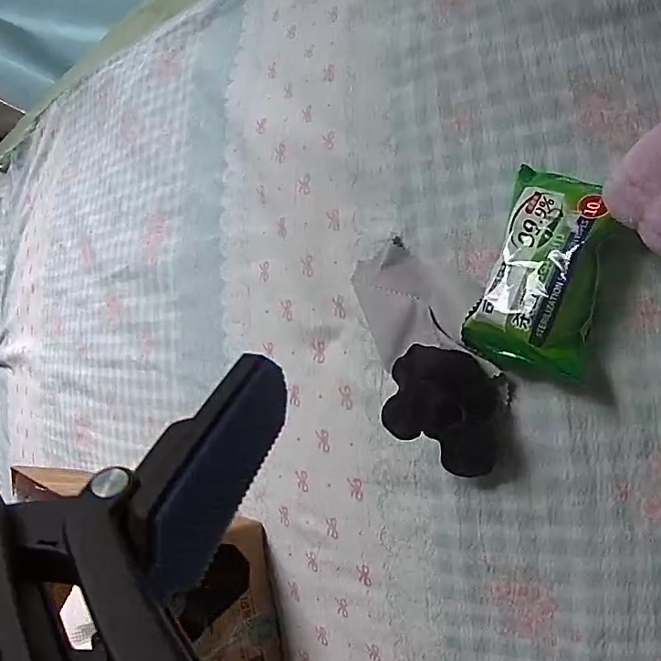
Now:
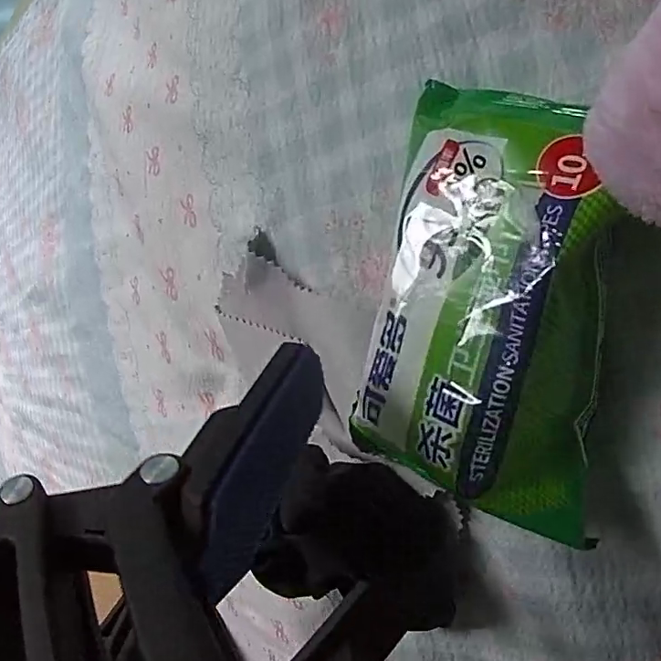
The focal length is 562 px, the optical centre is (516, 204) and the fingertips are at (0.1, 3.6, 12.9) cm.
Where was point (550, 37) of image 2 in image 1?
[585, 152]
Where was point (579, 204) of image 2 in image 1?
[595, 220]
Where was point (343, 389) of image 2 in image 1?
[456, 312]
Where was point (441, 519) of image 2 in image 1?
[496, 396]
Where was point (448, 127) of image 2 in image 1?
[535, 186]
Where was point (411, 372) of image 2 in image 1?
[511, 291]
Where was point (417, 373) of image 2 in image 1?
[514, 292]
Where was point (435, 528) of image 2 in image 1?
[492, 400]
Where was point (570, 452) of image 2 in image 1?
[577, 341]
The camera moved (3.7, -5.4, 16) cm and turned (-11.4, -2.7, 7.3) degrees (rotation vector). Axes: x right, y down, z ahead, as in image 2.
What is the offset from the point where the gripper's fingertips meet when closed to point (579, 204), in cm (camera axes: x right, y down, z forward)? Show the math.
In image 1: (595, 220)
Lens distortion: small
Without the rotation = (595, 220) rotated by (11.4, 2.7, -7.3) degrees = (618, 95)
Disparity in y = 95 − 204 = -109 px
Pixels from centre = 95 − 204 = -109 px
Depth = (focal length × move down − pixels from centre × move ahead) ÷ disparity = (562 × (-5.4) − (-109) × 16) ÷ (-109) = (-3034.8 − (-1744)) ÷ (-109) = -1290.8 ÷ (-109) = 11.8 cm
Right of the camera = (x − centre x) × depth ÷ focal length = (579 − 516) × 11.8 ÷ 562 = 1.3 cm
Down from the camera = (y − centre y) × depth ÷ focal length = (204 − 204) × 11.8 ÷ 562 = 0.0 cm
Offset = (right, down, depth) − fingertips = (1.3, 0.0, 11.8) − (0.1, 3.6, 12.9) = (1.2, -3.6, -1.1) cm
Would the fingertips close on that exact spot? no
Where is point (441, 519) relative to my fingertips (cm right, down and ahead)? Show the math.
In image 1: (496, 396)
Lens distortion: too large to triangulate
Estimated depth ≈ 14.9 cm
Right of the camera ≈ -2.3 cm
Down from the camera ≈ 9.5 cm
Offset = (right, down, depth) − fingertips = (-2.3, 9.5, 14.9) − (0.1, 3.6, 12.9) = (-2.4, 5.9, 2.0) cm
Would the fingertips close on that exact spot? no
